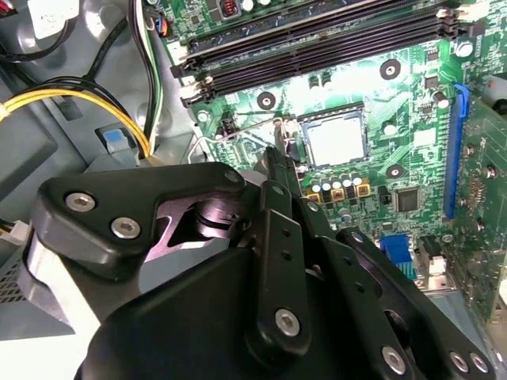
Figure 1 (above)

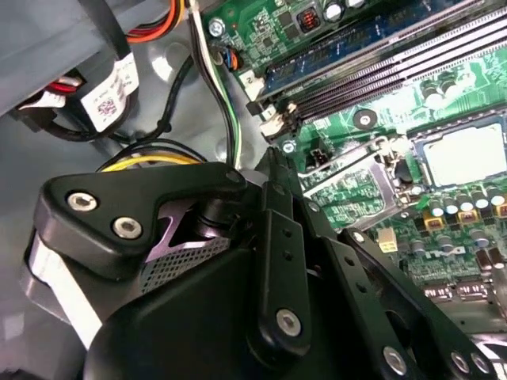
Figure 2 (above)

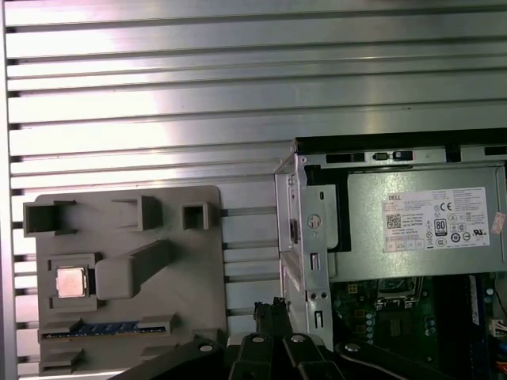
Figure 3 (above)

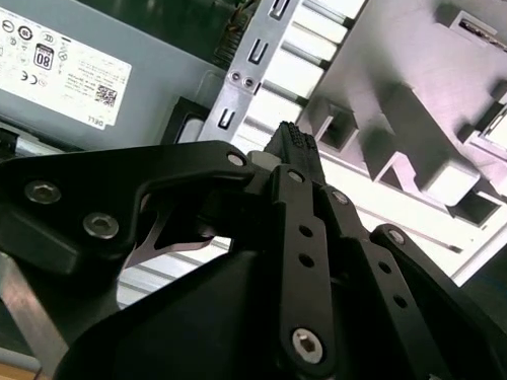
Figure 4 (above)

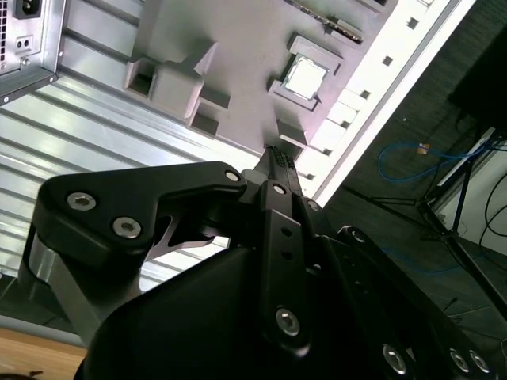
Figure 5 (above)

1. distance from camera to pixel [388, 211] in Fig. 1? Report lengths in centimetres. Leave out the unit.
24.9
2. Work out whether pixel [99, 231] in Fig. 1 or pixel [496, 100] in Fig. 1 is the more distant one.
pixel [496, 100] in Fig. 1
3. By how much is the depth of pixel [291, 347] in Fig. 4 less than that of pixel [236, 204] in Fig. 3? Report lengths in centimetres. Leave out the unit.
31.6
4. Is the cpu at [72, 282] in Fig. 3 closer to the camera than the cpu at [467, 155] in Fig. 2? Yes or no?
No.
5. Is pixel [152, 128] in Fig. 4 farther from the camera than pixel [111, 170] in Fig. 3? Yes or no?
No.
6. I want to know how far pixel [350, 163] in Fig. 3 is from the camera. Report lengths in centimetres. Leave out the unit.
21.4
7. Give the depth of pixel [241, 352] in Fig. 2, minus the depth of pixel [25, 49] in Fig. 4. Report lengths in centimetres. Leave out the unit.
-13.8
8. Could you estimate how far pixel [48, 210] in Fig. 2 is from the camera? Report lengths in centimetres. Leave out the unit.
6.7
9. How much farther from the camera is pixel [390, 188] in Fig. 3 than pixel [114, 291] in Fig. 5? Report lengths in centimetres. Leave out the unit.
15.0
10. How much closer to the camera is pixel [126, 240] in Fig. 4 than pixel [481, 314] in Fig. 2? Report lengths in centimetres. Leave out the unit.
14.0
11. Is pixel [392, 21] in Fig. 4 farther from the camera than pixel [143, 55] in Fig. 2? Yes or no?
Yes.
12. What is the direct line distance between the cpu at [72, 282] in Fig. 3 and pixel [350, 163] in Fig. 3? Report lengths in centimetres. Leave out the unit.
32.8
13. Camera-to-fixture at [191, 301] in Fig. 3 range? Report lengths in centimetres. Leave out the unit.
36.8
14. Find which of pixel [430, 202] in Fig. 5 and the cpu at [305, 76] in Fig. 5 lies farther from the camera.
pixel [430, 202] in Fig. 5
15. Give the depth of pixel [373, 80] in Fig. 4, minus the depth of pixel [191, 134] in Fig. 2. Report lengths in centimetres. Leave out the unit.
14.8
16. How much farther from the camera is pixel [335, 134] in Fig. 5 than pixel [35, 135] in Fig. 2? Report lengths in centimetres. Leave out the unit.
20.6
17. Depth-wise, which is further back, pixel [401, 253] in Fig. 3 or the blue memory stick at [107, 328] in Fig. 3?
blue memory stick at [107, 328] in Fig. 3
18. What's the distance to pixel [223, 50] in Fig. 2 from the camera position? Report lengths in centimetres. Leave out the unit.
14.1
